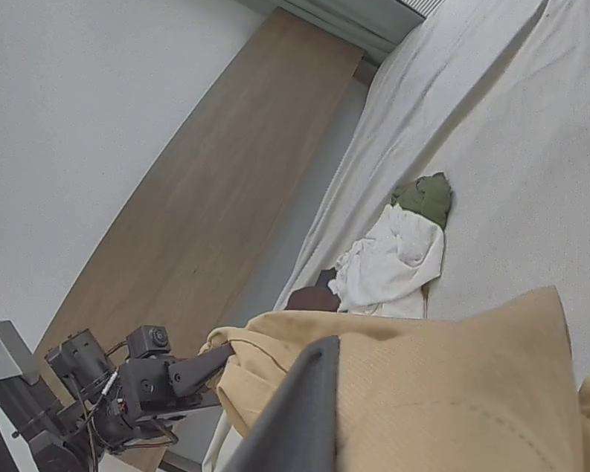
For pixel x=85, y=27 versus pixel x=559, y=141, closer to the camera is pixel x=559, y=141.
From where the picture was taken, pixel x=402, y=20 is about 1148 mm away.
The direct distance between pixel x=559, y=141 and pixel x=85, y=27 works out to 1416 mm.
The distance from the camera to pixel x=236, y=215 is 1099 mm.
